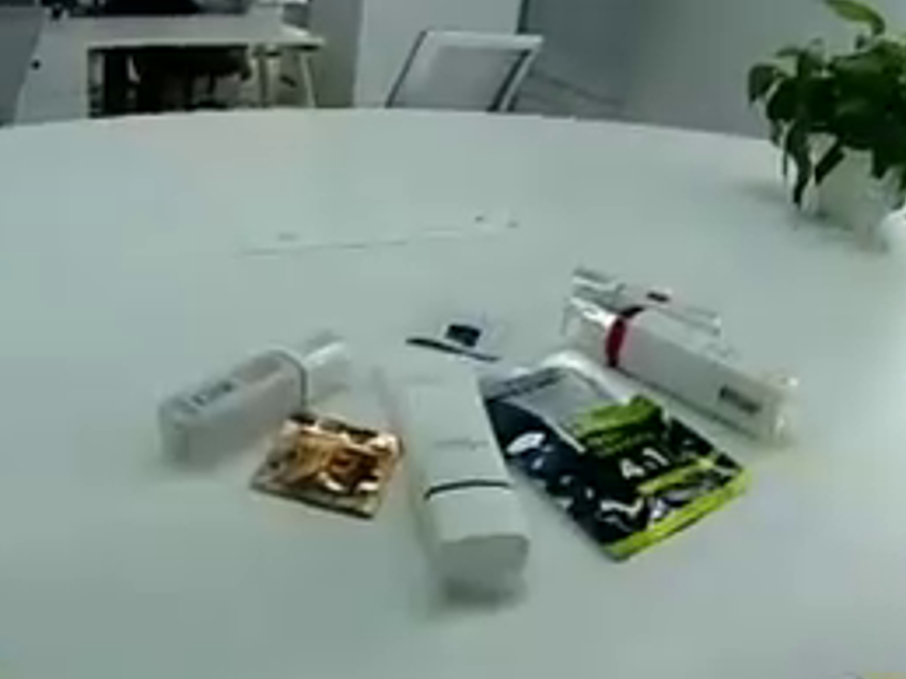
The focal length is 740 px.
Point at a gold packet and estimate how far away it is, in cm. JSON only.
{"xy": [327, 467], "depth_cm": 36.7}
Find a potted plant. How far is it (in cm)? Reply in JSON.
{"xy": [865, 120], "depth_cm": 83.6}
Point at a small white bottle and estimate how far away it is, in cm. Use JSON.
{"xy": [236, 407], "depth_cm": 36.7}
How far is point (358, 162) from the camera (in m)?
0.897
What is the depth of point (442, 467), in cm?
33.9
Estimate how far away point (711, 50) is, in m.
2.794
